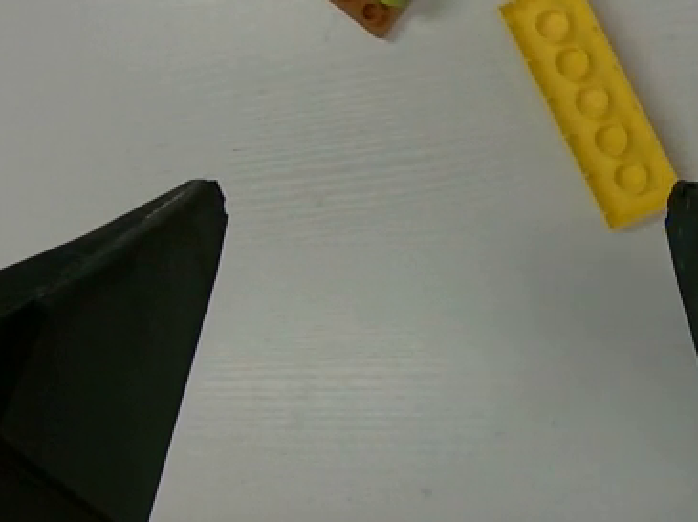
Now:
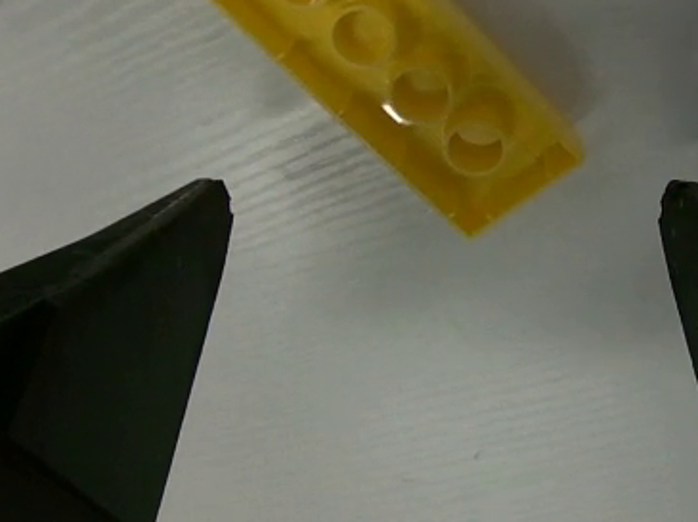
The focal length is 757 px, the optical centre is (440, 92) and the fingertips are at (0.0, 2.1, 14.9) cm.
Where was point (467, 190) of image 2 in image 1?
[617, 205]
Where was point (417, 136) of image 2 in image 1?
[601, 166]
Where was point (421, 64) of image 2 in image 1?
[613, 127]
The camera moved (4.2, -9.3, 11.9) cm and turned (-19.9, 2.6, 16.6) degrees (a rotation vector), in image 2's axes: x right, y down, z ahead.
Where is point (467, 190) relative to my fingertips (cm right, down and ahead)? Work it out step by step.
In image 1: (617, 205)
Lens distortion: small
Without the rotation = (617, 205) rotated by (19.9, -2.6, -16.6) degrees = (571, -108)
Shift in y = -108 - 190 = -298 px
Pixels from centre = -108 - 92 = -200 px
Depth = (focal length * move down - pixels from centre * move ahead) / shift = (757 * (-9.3) - (-200) * 11.9) / (-298) = (-7040.1 - (-2380)) / (-298) = -4660.1 / (-298) = 15.6 cm
Right of the camera = (x - centre x) * depth / focal length = (467 - 440) * 15.6 / 757 = 0.6 cm
Down from the camera = (y - centre y) * depth / focal length = (190 - 92) * 15.6 / 757 = 2.0 cm
Offset = (right, down, depth) - fingertips = (0.6, 2.0, 15.6) - (0.0, 2.1, 14.9) = (0.6, -0.1, 0.7) cm
Is that point where the fingertips would close? maybe
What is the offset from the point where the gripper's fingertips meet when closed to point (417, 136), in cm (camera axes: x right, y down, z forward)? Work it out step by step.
In image 1: (601, 166)
Lens distortion: small
Without the rotation = (601, 166) rotated by (19.9, -2.6, -16.6) degrees = (547, -143)
Shift in y = -143 - 136 = -279 px
Pixels from centre = -143 - 92 = -235 px
Depth = (focal length * move down - pixels from centre * move ahead) / shift = (757 * (-9.3) - (-235) * 11.9) / (-279) = (-7040.1 - (-2796.5)) / (-279) = -4243.6 / (-279) = 15.2 cm
Right of the camera = (x - centre x) * depth / focal length = (417 - 440) * 15.2 / 757 = -0.5 cm
Down from the camera = (y - centre y) * depth / focal length = (136 - 92) * 15.2 / 757 = 0.9 cm
Offset = (right, down, depth) - fingertips = (-0.5, 0.9, 15.2) - (0.0, 2.1, 14.9) = (-0.5, -1.2, 0.3) cm
Is that point where the fingertips would close? maybe
